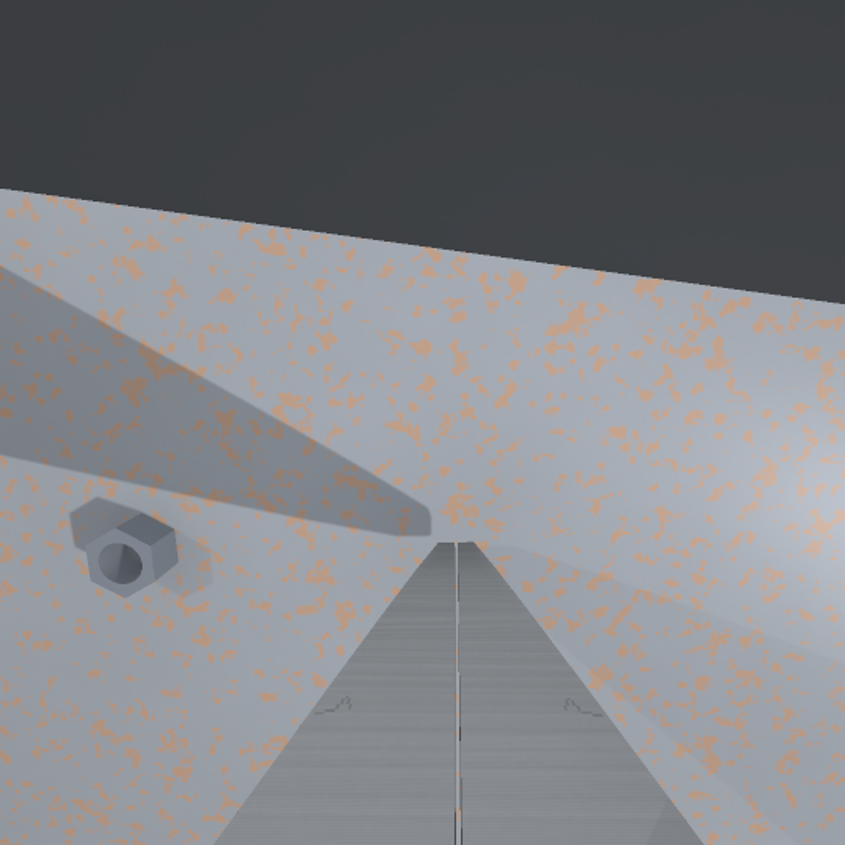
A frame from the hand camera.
- the nut at (122,564) up/down offset (gripper frame) (centimeters): 0.6 down
- the spot at pixel (223,226) up/down offset (gripper frame) (centimeters): 7.6 up
- the spot at pixel (560,482) up/down offset (gripper frame) (centimeters): 1.5 up
- the spot at pixel (236,295) up/down offset (gripper frame) (centimeters): 6.1 up
- the spot at pixel (560,482) left-right relation to gripper: right
